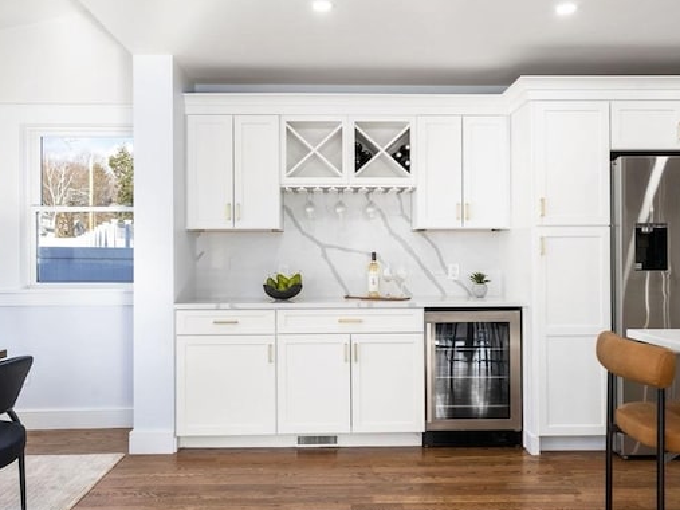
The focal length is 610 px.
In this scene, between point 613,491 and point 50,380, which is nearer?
point 613,491

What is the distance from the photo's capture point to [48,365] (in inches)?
177

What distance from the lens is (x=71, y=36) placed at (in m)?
4.48

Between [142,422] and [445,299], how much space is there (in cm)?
215

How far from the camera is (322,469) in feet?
11.8

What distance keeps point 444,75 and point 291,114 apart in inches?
45.2

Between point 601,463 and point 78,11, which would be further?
point 78,11

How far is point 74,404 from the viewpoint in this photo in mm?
4514

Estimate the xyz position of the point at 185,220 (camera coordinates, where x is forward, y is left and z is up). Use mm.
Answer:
(4204, 1055, 234)

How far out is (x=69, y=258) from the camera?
4608mm

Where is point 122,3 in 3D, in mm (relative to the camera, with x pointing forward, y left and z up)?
(3207, 1131, 1310)

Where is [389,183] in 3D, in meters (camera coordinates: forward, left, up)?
(4.27, -0.35, 0.50)

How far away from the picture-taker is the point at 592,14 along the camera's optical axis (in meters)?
3.32

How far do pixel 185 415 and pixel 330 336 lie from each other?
1.05 m

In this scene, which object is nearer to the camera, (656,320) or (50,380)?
(656,320)

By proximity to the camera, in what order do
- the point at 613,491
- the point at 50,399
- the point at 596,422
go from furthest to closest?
the point at 50,399 → the point at 596,422 → the point at 613,491

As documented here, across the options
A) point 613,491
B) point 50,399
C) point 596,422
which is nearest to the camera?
point 613,491

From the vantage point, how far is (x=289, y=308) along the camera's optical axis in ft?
13.0

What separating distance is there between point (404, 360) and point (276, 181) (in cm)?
148

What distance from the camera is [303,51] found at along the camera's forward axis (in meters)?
3.91

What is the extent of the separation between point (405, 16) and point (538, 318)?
1.99 meters

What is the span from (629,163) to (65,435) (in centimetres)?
416

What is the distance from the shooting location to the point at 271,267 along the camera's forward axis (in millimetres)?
4597
